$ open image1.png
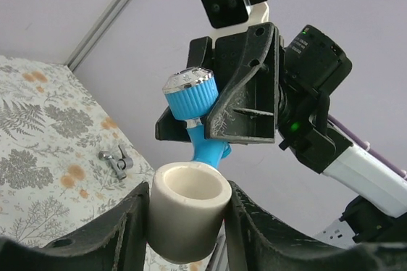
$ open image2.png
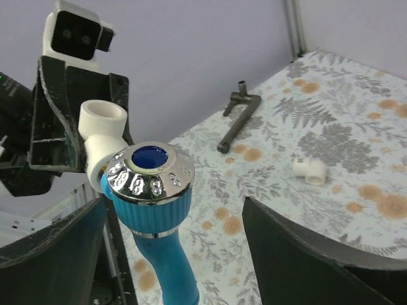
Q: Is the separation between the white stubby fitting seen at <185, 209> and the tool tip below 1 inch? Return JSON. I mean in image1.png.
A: {"answer": false}
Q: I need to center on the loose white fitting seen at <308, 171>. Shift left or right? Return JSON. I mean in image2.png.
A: {"answer": "right"}
